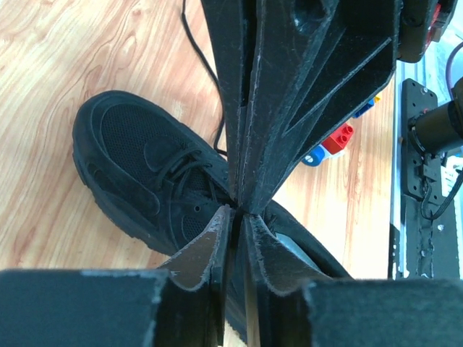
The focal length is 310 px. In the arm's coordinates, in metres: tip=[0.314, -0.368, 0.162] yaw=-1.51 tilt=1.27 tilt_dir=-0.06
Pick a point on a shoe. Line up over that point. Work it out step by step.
Shoe: at (152, 170)
Spot straight below the gripper: (237, 213)
Gap right in the picture: about -0.034 m
Gap up in the picture: about 0.043 m
Picture right, in the arm's axes = (cos(yaw), sin(yaw)) = (cos(-1.51), sin(-1.51)) = (0.061, -0.998)
Picture up, in the arm's axes = (-sin(yaw), cos(yaw)) = (0.998, 0.061)
Move = gap right * picture right + gap up * picture up = -0.034 * (0.061, -0.998) + 0.043 * (0.998, 0.061) = (0.041, 0.037) m
Goal = tip + move = (0.314, -0.368) + (0.041, 0.037) = (0.355, -0.331) m
Distance to move = sqrt(0.041^2 + 0.037^2) = 0.055 m
Lined up before the move (within 0.02 m)? 0.055 >= 0.02, so no
